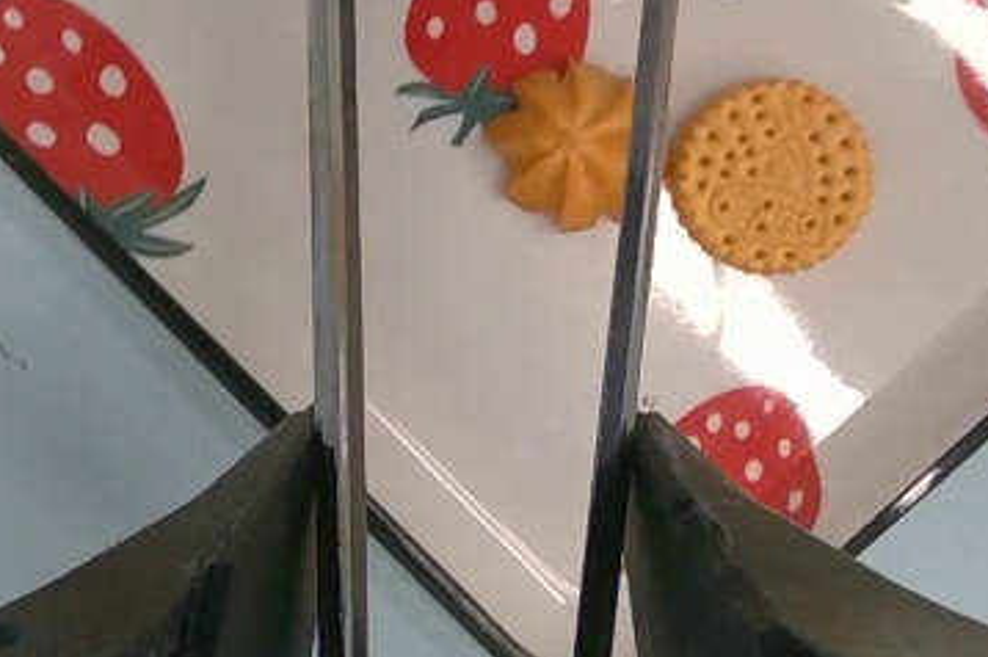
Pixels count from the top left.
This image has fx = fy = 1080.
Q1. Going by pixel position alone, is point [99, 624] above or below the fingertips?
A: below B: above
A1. A

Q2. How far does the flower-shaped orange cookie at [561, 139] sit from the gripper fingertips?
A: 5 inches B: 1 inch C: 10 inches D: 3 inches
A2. A

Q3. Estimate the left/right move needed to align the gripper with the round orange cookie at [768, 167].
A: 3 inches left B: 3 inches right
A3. B

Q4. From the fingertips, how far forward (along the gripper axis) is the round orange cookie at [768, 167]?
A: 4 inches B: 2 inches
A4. A

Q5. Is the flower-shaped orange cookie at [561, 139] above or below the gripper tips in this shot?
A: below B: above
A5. B

